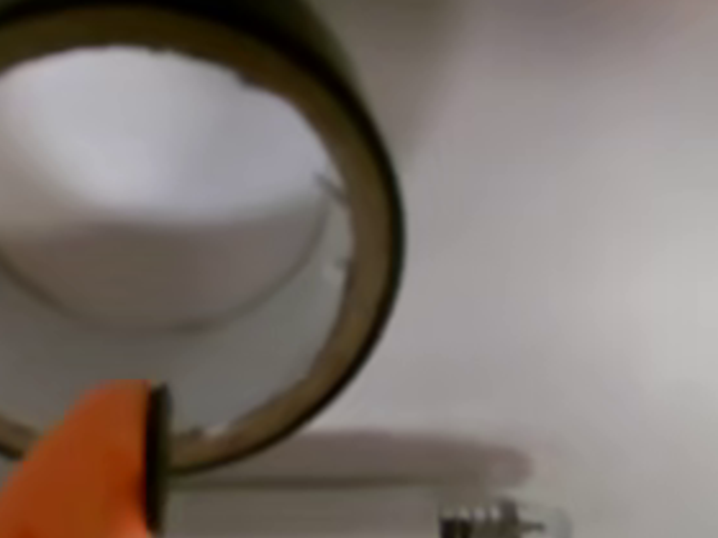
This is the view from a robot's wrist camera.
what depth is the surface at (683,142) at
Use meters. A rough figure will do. It's roughly 0.09 meters from the lens.
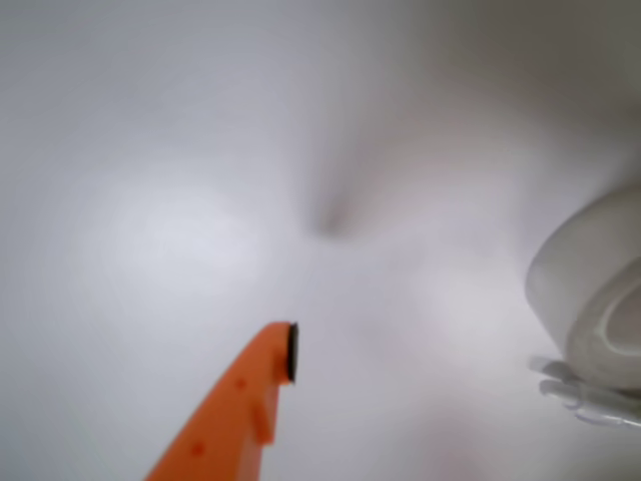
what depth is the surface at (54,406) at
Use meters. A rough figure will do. It's roughly 0.12 meters from the lens.
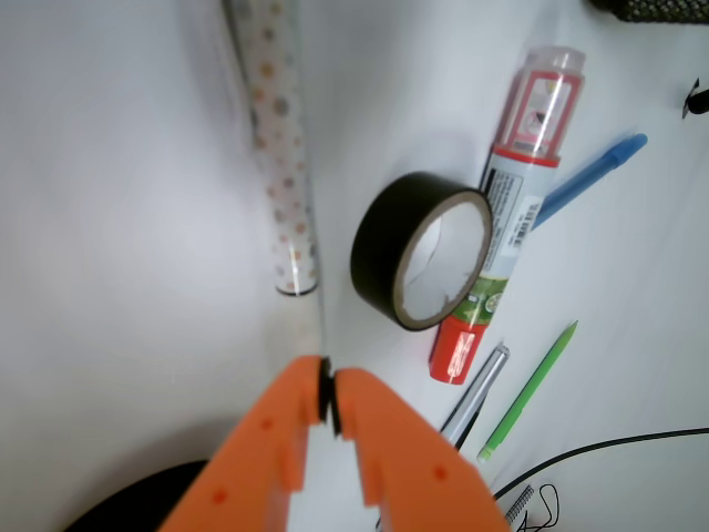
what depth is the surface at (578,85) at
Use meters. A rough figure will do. It's roughly 0.12 meters from the lens.
